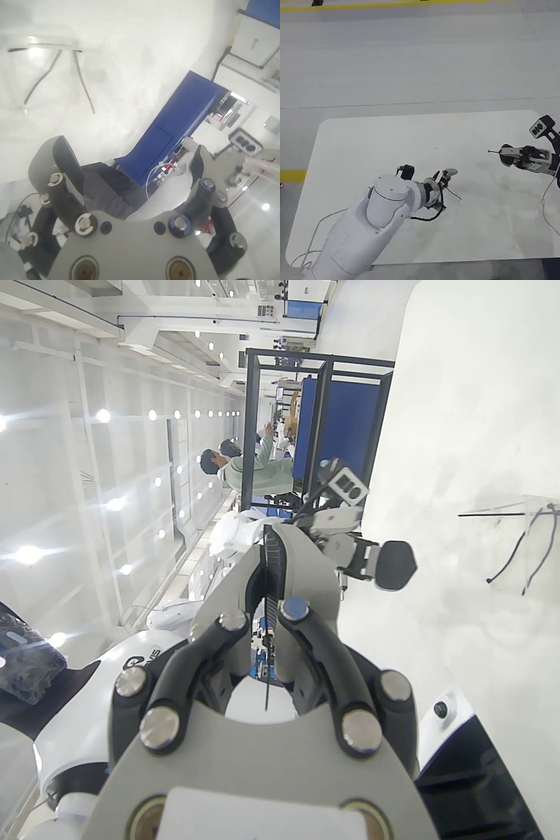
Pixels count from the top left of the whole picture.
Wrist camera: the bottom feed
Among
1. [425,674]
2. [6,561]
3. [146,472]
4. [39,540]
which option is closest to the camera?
[425,674]

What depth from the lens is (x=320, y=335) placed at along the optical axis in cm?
529.7

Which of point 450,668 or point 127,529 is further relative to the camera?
point 127,529

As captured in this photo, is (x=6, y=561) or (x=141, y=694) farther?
(x=6, y=561)

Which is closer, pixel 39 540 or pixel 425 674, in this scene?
pixel 425 674

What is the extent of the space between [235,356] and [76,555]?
562.2 centimetres

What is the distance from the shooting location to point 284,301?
15.940 ft

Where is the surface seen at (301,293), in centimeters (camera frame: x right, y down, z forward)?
(44.4, -490.4, 462.4)

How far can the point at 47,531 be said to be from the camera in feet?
10.470

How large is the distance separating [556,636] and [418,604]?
23.6cm

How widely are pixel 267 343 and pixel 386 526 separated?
6871 millimetres

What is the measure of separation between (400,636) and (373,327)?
3.061 metres

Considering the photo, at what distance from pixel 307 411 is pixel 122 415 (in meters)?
4.118

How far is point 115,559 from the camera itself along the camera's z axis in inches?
177.66

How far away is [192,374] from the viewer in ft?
19.210

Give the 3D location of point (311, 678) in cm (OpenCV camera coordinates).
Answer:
(1.0, 3.5, 8.4)

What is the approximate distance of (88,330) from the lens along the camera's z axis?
3.210 m

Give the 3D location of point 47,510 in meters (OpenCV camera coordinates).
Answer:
(-2.999, -0.629, 3.165)

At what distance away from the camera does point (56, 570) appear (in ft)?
11.185

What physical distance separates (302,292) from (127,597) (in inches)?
255.72

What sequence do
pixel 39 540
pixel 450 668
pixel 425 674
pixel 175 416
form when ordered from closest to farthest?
1. pixel 450 668
2. pixel 425 674
3. pixel 39 540
4. pixel 175 416

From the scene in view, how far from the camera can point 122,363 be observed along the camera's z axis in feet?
13.403

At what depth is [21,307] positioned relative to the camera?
7.514 feet
